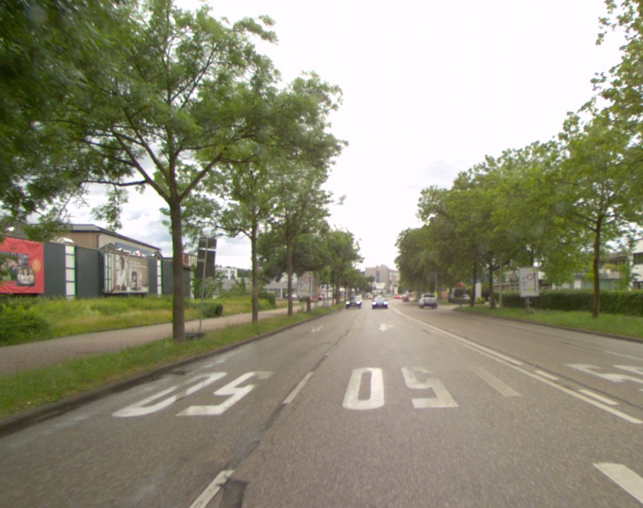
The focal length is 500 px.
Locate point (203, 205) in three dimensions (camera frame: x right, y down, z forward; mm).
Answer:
(-4678, -1934, 21740)

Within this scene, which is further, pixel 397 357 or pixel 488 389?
pixel 397 357

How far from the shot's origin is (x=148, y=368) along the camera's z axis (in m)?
11.2

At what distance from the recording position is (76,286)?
38535 mm

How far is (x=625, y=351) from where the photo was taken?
14116mm

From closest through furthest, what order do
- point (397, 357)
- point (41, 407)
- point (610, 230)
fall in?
point (41, 407) → point (397, 357) → point (610, 230)

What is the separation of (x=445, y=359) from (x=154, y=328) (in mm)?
16070

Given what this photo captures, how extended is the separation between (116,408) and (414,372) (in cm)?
561

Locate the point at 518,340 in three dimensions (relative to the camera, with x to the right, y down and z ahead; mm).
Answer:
(7215, 3123, 17302)

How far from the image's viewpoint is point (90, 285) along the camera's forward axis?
40587mm

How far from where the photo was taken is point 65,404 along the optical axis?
320 inches

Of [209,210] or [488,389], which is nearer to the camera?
[488,389]

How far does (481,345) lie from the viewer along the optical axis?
1538 centimetres

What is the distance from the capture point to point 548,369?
10041 mm

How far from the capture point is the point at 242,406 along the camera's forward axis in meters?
7.98

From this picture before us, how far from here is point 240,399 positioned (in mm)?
8517

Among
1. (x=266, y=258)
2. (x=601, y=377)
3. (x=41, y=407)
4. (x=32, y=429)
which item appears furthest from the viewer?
(x=266, y=258)

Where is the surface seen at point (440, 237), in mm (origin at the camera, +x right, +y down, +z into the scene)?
(10676, -1410, 43380)

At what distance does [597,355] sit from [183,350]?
36.8 ft

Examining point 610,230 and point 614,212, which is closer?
point 614,212

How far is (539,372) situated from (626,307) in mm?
24114

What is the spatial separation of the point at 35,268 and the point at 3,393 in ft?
93.4

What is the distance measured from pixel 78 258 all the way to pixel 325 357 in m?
31.4
